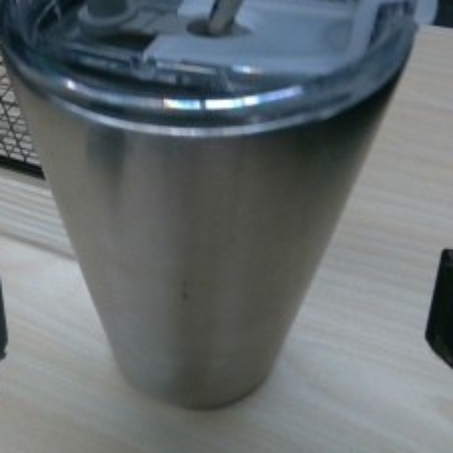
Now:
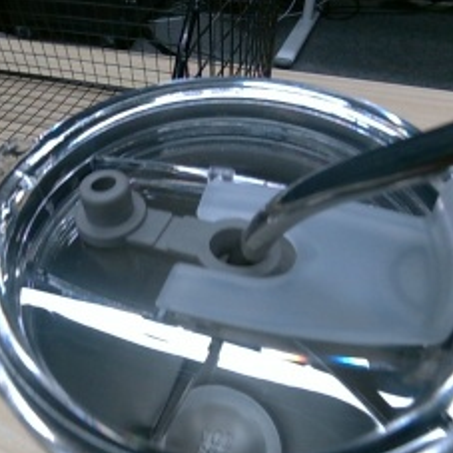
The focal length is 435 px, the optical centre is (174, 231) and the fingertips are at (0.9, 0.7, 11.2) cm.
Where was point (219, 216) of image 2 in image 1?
[194, 13]
